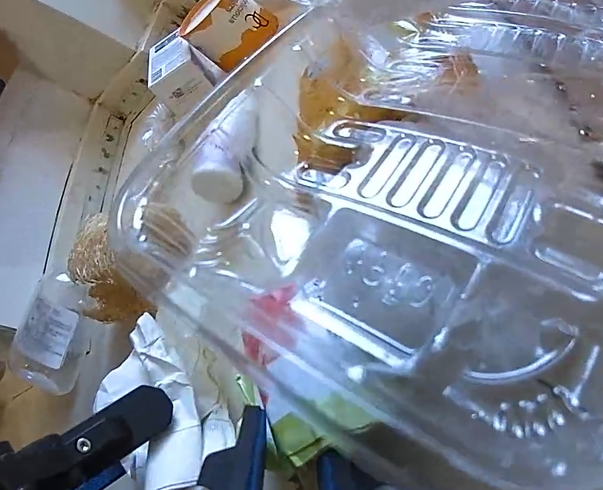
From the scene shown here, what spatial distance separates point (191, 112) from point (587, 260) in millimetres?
245

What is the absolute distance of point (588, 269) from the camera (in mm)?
89

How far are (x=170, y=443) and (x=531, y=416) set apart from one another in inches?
4.78

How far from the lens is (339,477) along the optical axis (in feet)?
0.259

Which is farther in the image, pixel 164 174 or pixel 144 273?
pixel 164 174

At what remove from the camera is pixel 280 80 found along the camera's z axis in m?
0.219

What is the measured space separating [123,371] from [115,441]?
0.051 m

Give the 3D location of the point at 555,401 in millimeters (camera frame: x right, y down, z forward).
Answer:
(65, 37, 83)

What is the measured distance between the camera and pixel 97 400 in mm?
161

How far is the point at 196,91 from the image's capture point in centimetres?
26.0

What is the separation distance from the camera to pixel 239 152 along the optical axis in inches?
7.58

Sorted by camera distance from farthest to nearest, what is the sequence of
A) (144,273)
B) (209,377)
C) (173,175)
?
(173,175) > (144,273) > (209,377)

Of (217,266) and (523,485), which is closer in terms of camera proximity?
(523,485)

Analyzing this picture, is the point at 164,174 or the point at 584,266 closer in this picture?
the point at 584,266

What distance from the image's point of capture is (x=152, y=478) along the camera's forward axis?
123mm

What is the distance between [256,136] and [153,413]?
0.473 ft

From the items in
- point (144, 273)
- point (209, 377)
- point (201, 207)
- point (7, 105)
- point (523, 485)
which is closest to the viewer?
point (523, 485)

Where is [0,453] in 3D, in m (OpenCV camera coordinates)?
(-0.083, 0.053, 0.078)

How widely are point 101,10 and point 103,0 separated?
1.9 cm

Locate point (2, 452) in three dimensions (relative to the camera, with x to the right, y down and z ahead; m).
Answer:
(-0.083, 0.053, 0.078)

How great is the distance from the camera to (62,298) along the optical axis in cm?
26.7

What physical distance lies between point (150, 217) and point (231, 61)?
0.125 metres

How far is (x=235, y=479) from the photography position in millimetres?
79
